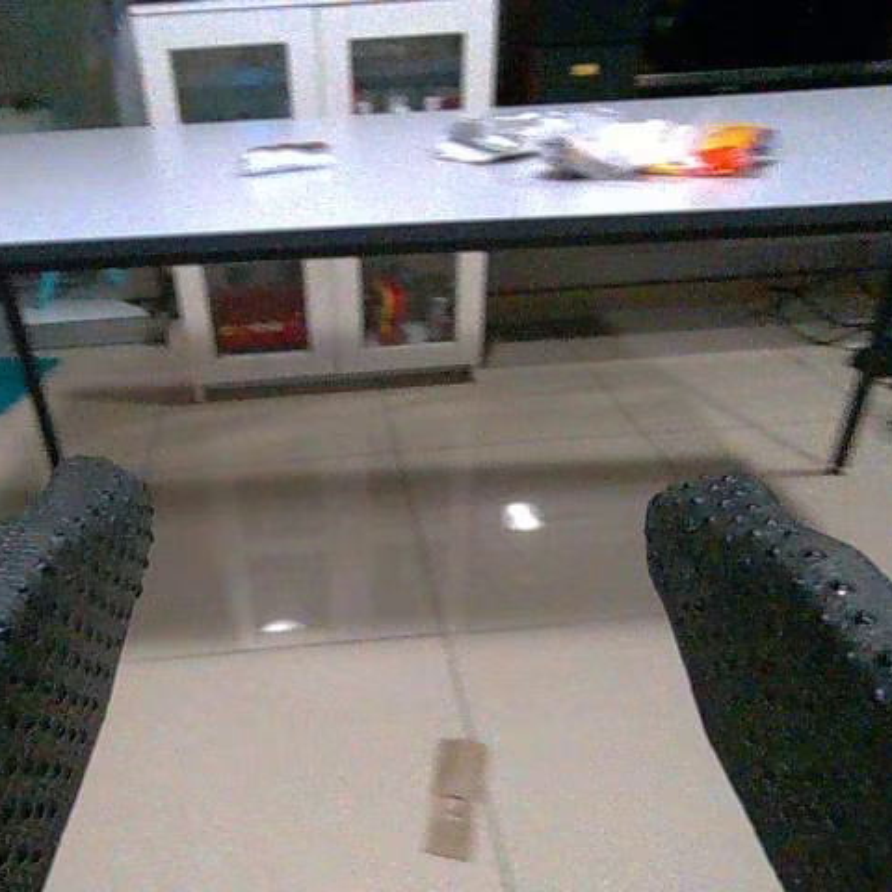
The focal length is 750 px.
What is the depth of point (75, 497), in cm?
8.4
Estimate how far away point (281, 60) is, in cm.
153.2
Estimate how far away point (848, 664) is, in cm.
6.4
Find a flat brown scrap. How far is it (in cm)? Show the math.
Position in the image: (448, 794)
Edges: (432, 795), (481, 801)
Apparent size = √((481 − 432)² + (801 − 795)²) = 49 px
Physical size ≈ 6.3 cm
Depth = focal length × physical size ÷ apparent size = 750 × 6.3 ÷ 49 = 96.4 cm
